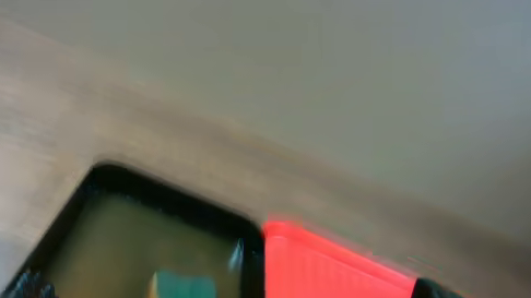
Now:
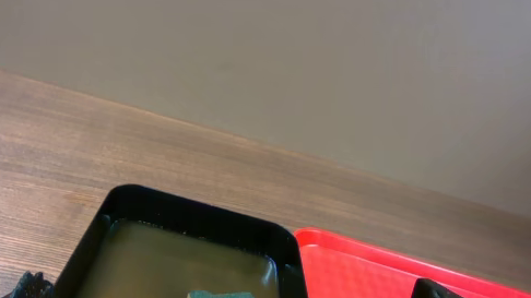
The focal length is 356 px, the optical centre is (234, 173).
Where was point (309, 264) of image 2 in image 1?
[273, 255]
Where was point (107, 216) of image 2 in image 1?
[89, 186]
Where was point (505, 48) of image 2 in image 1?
[494, 70]
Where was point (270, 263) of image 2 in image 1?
[237, 249]
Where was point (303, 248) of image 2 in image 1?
[270, 239]
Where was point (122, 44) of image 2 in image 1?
[122, 11]
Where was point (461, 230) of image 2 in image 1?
[423, 236]
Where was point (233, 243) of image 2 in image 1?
[204, 227]
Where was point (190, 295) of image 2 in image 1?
[157, 274]
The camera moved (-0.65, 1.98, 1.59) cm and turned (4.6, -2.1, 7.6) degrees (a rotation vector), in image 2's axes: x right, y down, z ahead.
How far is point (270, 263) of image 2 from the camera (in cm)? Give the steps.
Same point in image 1: (237, 249)
Lens distortion: small
Without the rotation = (237, 249) rotated by (-4.6, 2.1, -7.6) degrees = (262, 278)
Parallax in y = 278 - 263 = 15 px
Pixels from centre = 278 - 173 = 105 px
Depth = (focal length * move down - pixels from centre * move ahead) / parallax = (356 * 1.98 - 105 * 1.59) / 15 = (704.88 - 166.95) / 15 = 537.93 / 15 = 35.9 cm
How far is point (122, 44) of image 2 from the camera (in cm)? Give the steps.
Same point in image 1: (122, 11)
Lens distortion: small
Without the rotation = (122, 11) rotated by (-4.6, 2.1, -7.6) degrees = (122, 60)
Parallax in y = 60 - 44 = 16 px
Pixels from centre = 60 - 173 = -113 px
Depth = (focal length * move down - pixels from centre * move ahead) / parallax = (356 * 1.98 - (-113) * 1.59) / 16 = (704.88 - (-179.67)) / 16 = 884.55 / 16 = 55.3 cm
